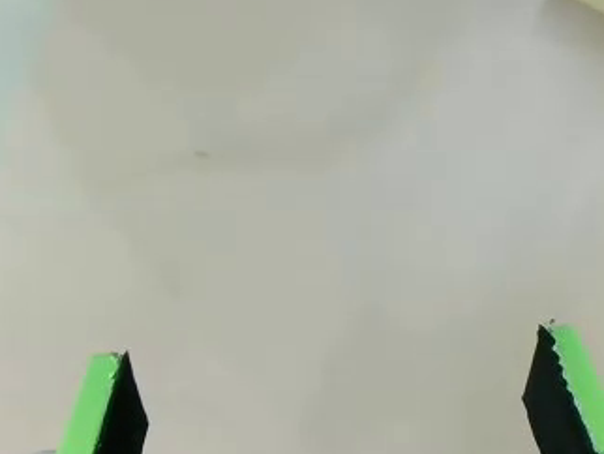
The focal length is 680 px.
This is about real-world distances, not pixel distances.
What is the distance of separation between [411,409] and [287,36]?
0.248 metres

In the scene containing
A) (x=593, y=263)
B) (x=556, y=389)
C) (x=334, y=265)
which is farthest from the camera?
(x=334, y=265)

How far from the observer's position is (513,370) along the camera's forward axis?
0.387 m

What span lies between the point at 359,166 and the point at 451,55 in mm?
88

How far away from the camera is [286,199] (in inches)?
16.90

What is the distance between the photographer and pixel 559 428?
0.117 m

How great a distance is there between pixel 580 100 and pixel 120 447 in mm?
334

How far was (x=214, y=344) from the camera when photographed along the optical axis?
44.8 cm

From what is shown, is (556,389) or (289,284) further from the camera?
(289,284)

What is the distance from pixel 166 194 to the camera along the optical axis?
45.6cm

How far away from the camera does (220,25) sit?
1.443 ft

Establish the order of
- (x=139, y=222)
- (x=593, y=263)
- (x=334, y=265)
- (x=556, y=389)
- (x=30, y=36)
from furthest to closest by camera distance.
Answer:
1. (x=30, y=36)
2. (x=139, y=222)
3. (x=334, y=265)
4. (x=593, y=263)
5. (x=556, y=389)

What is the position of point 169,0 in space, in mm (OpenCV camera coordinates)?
(-93, -157, 452)

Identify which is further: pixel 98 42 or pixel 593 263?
pixel 98 42

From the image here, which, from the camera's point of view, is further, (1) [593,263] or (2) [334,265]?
(2) [334,265]

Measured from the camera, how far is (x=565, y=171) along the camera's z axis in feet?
1.228

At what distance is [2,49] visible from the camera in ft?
5.242

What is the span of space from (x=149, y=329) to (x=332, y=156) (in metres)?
0.176

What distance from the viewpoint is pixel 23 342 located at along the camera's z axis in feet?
1.650

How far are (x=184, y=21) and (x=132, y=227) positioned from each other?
0.148 m

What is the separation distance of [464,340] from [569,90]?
16.0 cm

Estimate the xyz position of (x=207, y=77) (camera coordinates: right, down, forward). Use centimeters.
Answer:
(-6.3, -9.9, 44.4)

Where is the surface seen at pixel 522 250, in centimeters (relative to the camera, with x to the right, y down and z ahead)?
(12.9, 1.5, 38.4)
